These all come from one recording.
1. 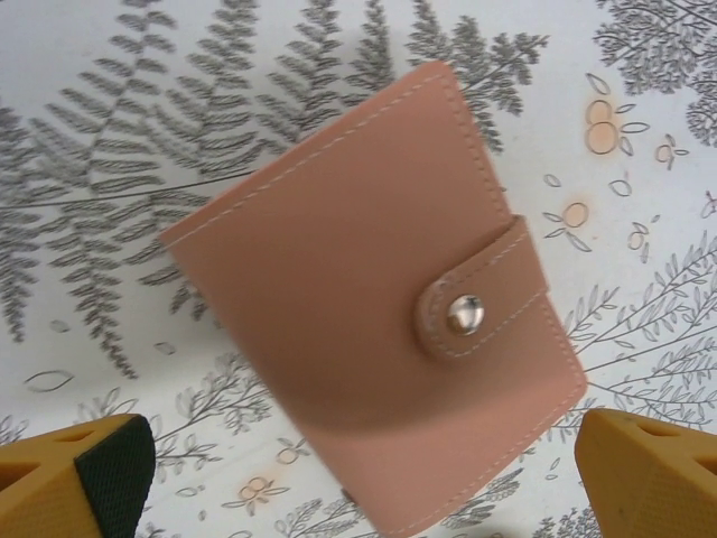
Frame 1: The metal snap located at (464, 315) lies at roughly 4.1 inches from the camera.
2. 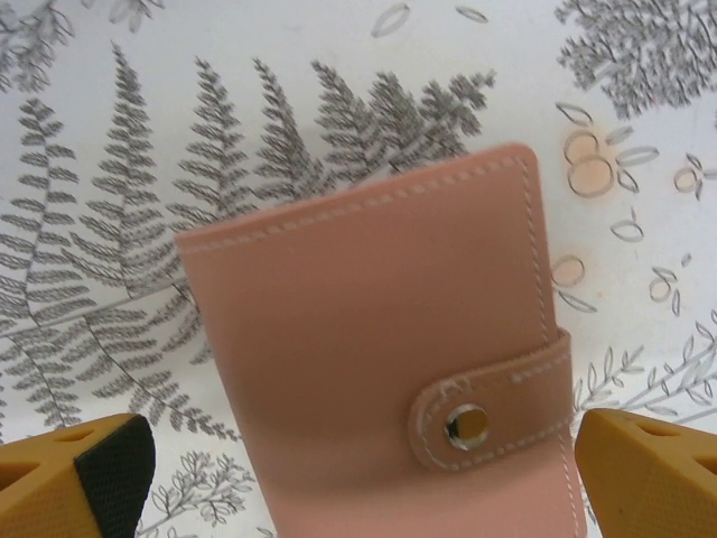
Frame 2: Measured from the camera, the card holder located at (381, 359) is 3.5 inches away.
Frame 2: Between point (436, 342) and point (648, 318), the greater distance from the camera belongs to point (648, 318).
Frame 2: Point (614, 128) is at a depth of 4.1 inches.
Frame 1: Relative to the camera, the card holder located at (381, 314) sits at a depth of 4.1 inches.
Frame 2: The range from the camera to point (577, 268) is 4.5 inches.
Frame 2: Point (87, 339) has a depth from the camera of 4.4 inches.
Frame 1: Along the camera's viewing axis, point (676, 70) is 5.3 inches out.
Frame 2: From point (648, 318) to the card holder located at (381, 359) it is 3.1 inches.
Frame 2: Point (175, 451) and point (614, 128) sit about 5.6 inches from each other.
